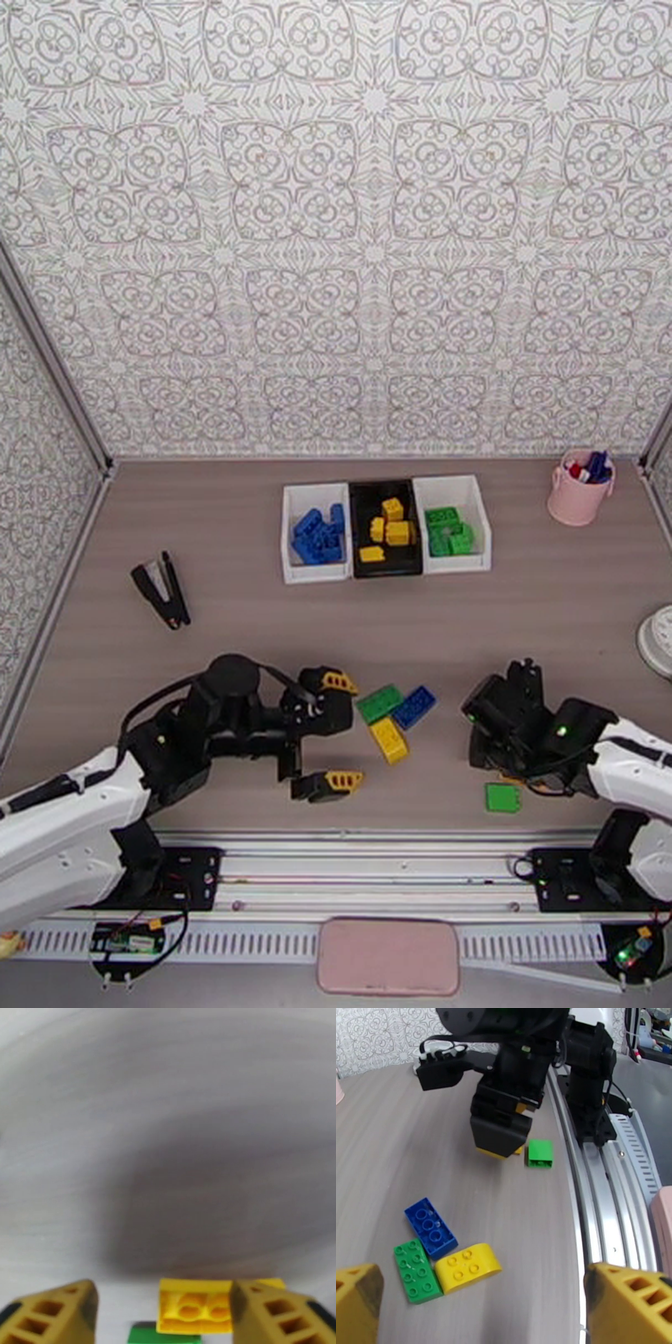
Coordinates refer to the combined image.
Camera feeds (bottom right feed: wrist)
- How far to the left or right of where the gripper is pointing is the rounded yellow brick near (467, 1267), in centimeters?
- 1.2 cm left
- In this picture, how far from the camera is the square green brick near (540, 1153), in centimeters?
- About 28.9 cm
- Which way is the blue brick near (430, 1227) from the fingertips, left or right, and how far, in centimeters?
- 5.2 cm left
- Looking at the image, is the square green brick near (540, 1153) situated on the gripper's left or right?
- Right
